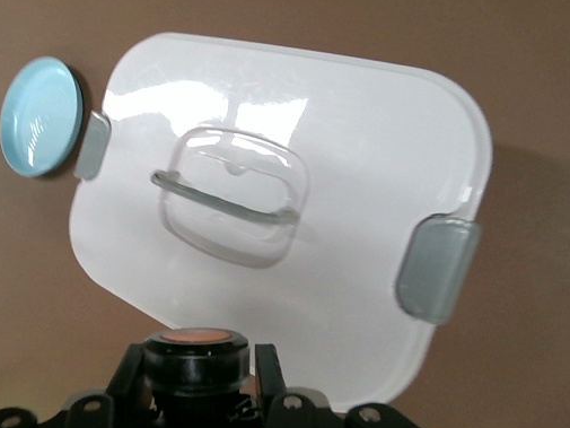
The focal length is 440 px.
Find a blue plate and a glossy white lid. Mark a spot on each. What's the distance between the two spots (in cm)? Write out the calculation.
Blue plate: at (41, 118), depth ~ 67.8 cm
Glossy white lid: at (389, 140), depth ~ 28.4 cm
Gap in the image plane ~ 41.0 cm
Depth gap = 67.8 - 28.4 = 39.4 cm
Total distance = sqrt(gap in the image plane**2 + depth gap**2) = sqrt(41.0**2 + 39.4**2) = 56.9 cm
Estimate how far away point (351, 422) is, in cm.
10.7
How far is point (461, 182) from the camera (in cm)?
26.2
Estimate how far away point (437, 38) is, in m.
0.415
